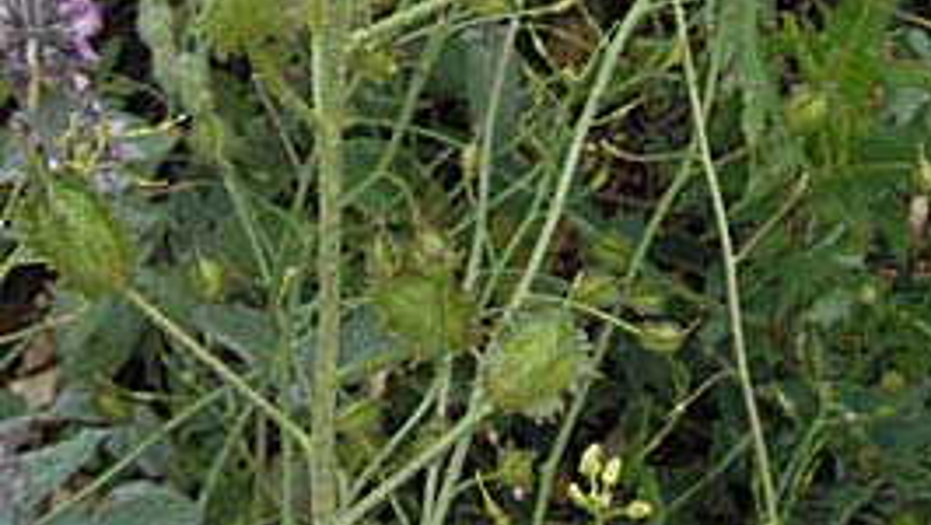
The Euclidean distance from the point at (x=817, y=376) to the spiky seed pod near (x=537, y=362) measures 6.0 inches.
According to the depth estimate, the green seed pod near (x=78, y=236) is 13.8 inches from the camera.
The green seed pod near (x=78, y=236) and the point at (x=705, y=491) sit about 7.9 inches from each other.
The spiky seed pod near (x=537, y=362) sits 13.9 inches from the camera.
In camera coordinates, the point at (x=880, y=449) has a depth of 19.9 inches.
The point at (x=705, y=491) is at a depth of 21.1 inches.
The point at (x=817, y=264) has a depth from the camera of 19.7 inches.
